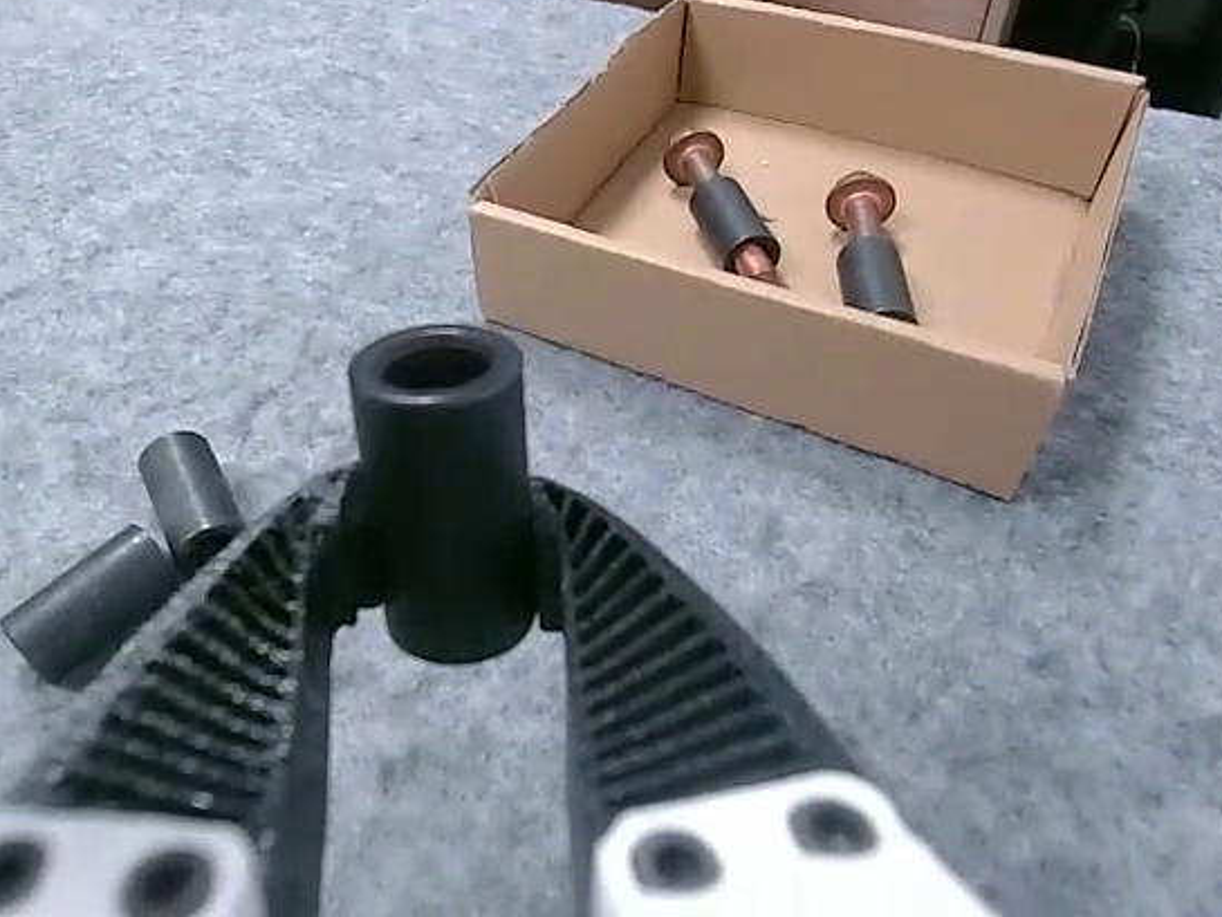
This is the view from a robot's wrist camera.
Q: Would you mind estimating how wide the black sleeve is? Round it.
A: ~0.02 meters
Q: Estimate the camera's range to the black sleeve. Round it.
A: ~0.12 meters
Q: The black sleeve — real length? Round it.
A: ~0.04 meters
